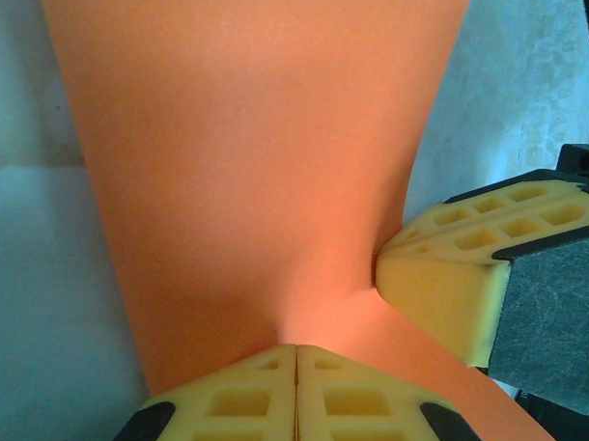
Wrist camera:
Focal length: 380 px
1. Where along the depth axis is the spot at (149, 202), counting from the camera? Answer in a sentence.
From the viewpoint of this photo, the spot at (149, 202) is 63 millimeters away.
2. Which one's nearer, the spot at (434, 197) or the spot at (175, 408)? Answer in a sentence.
Between the spot at (434, 197) and the spot at (175, 408), the one closer to the camera is the spot at (175, 408).
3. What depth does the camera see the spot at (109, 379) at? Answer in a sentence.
The depth of the spot at (109, 379) is 64 millimeters.
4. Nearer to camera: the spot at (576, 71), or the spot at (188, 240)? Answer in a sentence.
Of the spot at (576, 71) and the spot at (188, 240), the shallower in depth is the spot at (188, 240).
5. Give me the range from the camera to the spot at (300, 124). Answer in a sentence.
Measured from the camera, the spot at (300, 124) is 85 millimeters away.
